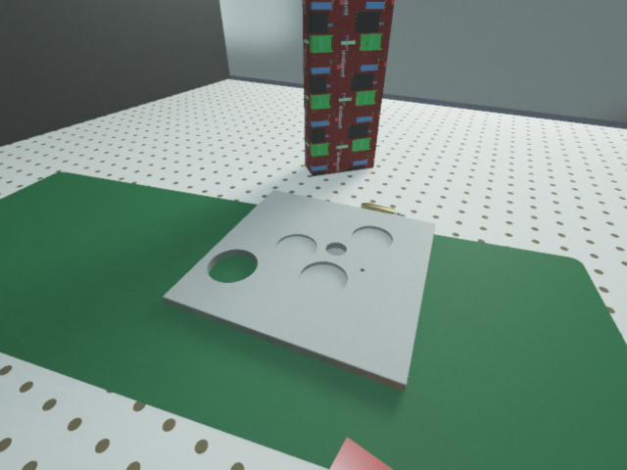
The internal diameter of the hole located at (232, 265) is 4.6 cm.
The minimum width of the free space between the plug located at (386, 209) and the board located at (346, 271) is 0.5 cm.
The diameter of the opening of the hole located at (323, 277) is 4.2 cm.
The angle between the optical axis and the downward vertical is 53°.
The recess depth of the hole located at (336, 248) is 0.7 cm.
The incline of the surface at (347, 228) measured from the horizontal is 1°.
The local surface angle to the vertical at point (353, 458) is 90°.
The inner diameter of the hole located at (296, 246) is 4.1 cm.
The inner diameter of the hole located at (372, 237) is 4.1 cm.
